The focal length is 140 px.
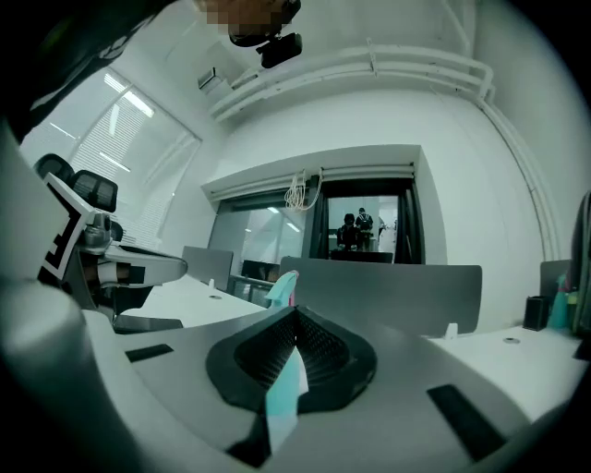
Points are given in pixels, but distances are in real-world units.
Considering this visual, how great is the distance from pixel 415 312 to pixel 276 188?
1254 mm

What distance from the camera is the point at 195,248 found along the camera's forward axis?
99.0cm

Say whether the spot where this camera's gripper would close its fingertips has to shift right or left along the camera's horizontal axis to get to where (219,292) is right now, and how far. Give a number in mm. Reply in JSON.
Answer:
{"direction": "left", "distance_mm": 442}

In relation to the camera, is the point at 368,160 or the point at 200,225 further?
the point at 200,225

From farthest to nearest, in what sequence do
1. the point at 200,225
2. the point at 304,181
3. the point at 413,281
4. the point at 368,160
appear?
the point at 200,225 > the point at 304,181 > the point at 368,160 > the point at 413,281

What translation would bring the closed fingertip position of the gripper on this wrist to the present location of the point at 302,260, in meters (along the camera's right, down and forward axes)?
(0.033, 0.046, 0.453)

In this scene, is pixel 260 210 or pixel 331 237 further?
pixel 260 210

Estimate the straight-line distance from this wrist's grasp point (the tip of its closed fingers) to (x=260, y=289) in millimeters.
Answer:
1657

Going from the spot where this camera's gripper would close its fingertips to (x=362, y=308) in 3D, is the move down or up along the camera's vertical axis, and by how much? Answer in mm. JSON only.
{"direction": "down", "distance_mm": 190}

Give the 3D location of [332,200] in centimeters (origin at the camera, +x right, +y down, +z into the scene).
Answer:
(35.2, -34.9, 129.1)

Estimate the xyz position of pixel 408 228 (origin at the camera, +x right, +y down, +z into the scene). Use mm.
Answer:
(815, -57, 853)

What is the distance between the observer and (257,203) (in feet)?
5.418

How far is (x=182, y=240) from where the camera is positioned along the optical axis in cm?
130.5

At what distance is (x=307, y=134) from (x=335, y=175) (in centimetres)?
42.3

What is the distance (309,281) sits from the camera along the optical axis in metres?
0.525

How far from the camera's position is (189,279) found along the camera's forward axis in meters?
0.849

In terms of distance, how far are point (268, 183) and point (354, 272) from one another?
1.080 metres

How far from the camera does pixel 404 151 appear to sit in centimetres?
70.4

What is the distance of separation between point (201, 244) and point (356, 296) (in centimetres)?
176.6

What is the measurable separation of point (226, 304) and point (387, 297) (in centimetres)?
64.2

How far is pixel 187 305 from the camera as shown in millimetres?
417

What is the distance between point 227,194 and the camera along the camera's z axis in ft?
4.746

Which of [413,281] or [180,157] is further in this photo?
[180,157]

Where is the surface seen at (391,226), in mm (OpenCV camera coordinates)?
(855, -86, 1104)

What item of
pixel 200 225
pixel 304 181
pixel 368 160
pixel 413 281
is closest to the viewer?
pixel 413 281

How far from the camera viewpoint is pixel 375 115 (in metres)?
0.811

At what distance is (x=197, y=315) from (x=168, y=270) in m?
0.370
